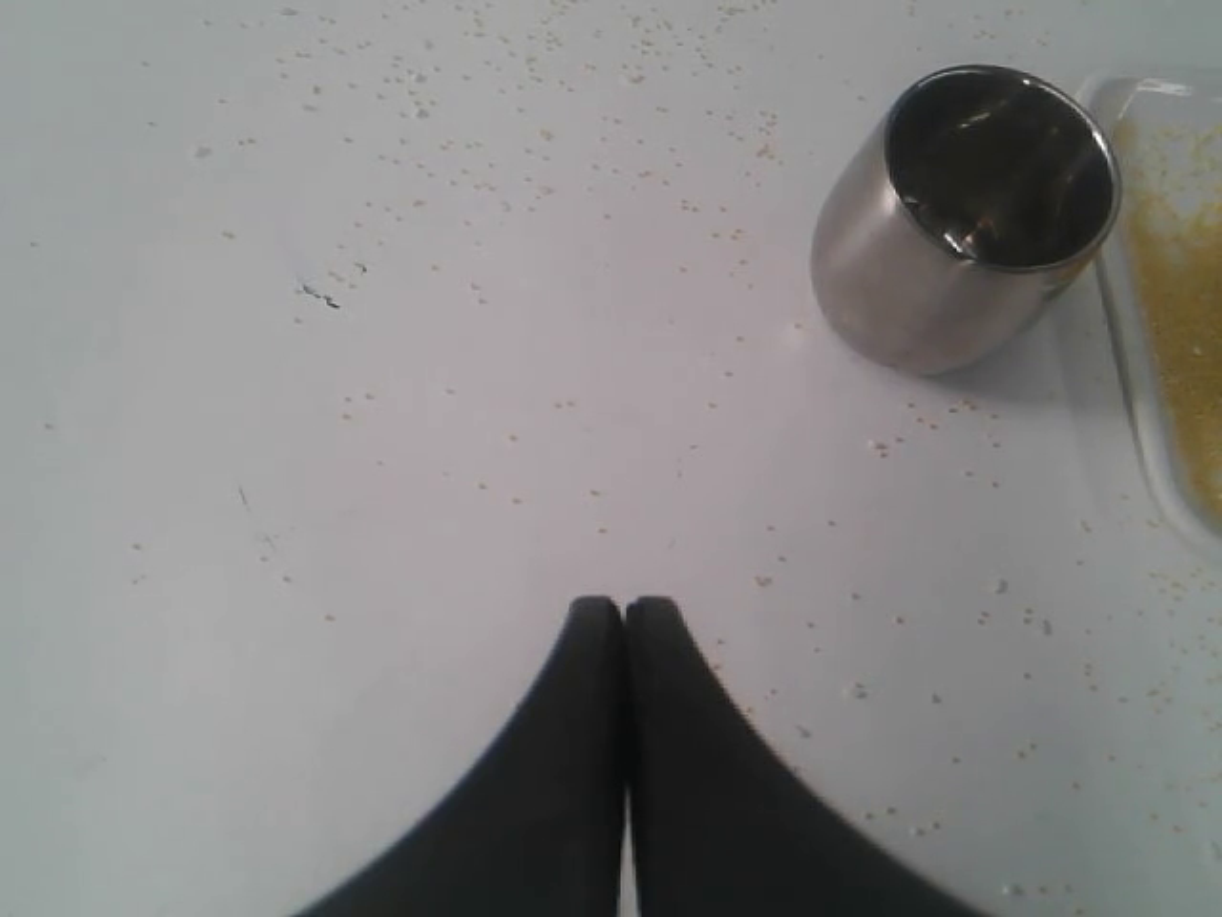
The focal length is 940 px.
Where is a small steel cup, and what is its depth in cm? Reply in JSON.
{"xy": [978, 199], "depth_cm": 29.5}
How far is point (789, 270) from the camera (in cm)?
32.2
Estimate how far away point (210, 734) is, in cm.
24.9
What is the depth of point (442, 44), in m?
0.34
